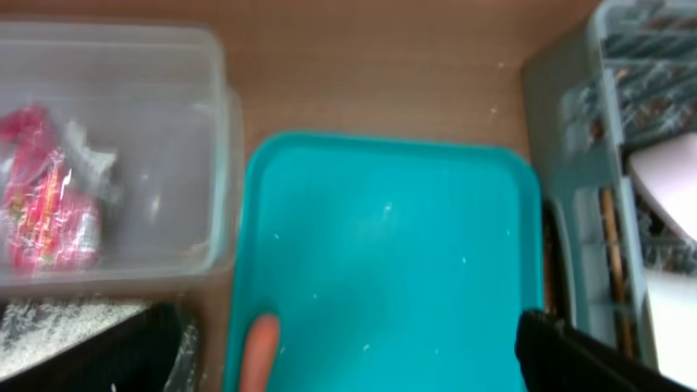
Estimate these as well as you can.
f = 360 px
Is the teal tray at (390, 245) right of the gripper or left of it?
right
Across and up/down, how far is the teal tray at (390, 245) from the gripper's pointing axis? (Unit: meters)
right by 0.042m / down by 0.131m
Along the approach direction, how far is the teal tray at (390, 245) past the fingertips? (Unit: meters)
0.232m
